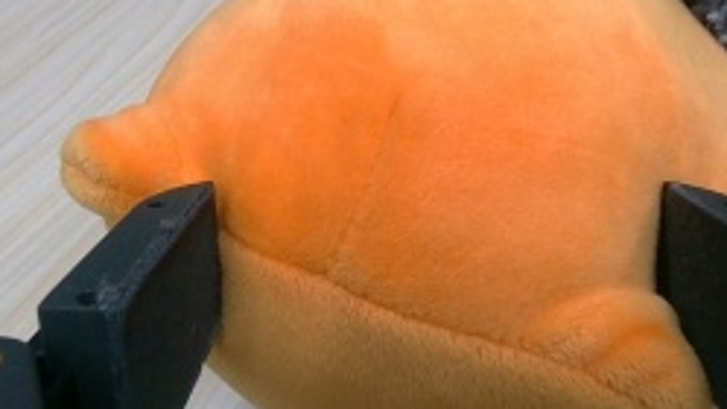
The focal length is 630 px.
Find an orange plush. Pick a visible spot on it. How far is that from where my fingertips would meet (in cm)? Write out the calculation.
Where the fingertips would meet: at (437, 217), depth ≈ 11.2 cm
Orange plush: at (442, 100), depth ≈ 8.6 cm
Ahead = object depth - fingertip depth = 8.6 - 11.2 = -2.6 cm
Right of the fingertips ≈ -0.2 cm
Down from the fingertips ≈ -1.7 cm
Total distance = √(ahead² + right² + down²) = √((-2.6)² + (-0.2)² + (-1.7)²) = 3.1 cm
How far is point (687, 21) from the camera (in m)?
0.104
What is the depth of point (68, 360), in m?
0.065
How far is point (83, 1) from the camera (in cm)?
34.3
